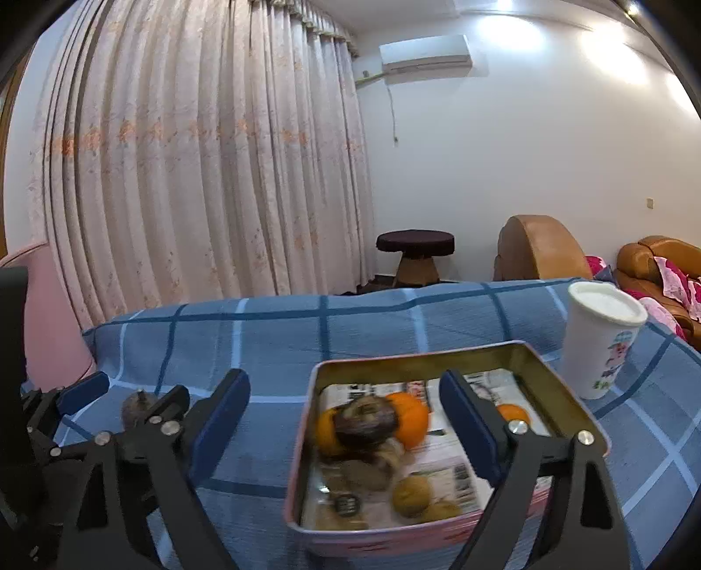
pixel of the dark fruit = (366, 422)
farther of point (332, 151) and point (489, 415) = point (332, 151)
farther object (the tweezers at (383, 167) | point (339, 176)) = not found
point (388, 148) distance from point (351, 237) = 958 mm
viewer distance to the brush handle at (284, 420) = not in the image
